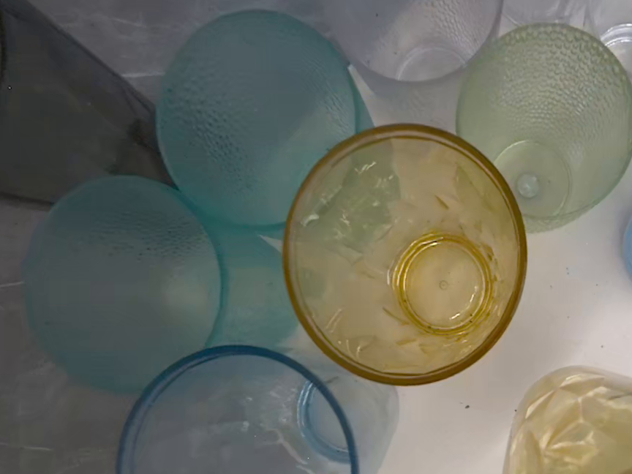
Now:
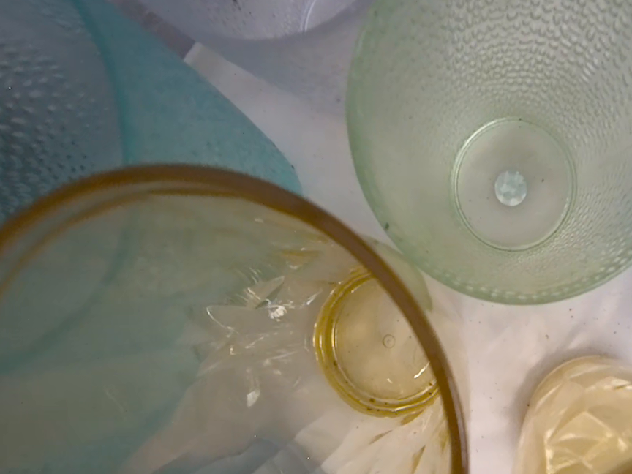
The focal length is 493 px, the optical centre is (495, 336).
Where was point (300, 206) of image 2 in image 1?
[462, 141]
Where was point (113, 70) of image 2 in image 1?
[354, 91]
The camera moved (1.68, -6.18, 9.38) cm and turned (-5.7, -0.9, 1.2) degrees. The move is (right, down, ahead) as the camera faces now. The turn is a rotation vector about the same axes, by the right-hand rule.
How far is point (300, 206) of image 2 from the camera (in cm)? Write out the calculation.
Match in image 1: (462, 141)
Lens distortion: small, but non-square pixels can throw off triangulation
Estimated depth ≈ 6.8 cm
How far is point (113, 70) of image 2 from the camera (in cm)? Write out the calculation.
Match in image 1: (354, 91)
Lens distortion: small, but non-square pixels can throw off triangulation
Estimated depth ≈ 9.1 cm
